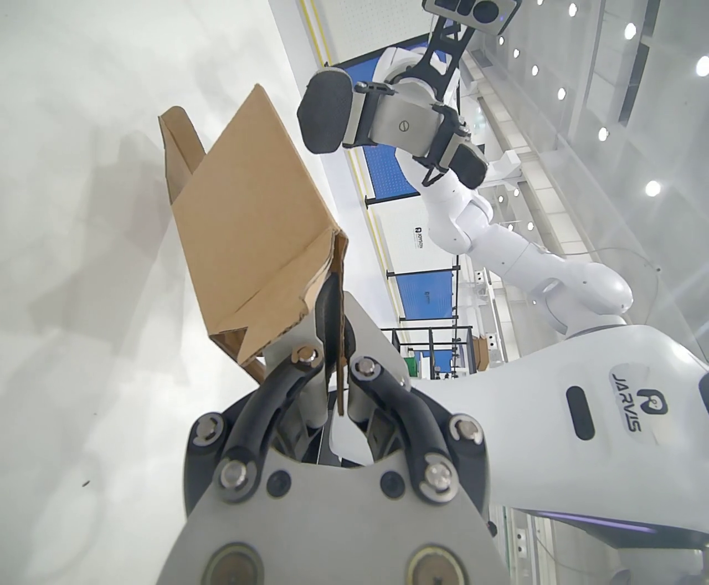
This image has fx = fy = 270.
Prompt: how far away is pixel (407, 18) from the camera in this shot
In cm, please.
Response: 198.5

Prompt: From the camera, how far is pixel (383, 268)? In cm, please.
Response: 400.7

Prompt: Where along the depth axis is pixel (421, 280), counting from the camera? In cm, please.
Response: 404.9

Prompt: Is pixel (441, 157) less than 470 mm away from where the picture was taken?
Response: Yes.

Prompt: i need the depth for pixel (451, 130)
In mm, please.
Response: 207

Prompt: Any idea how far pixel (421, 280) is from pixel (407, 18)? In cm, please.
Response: 296.0

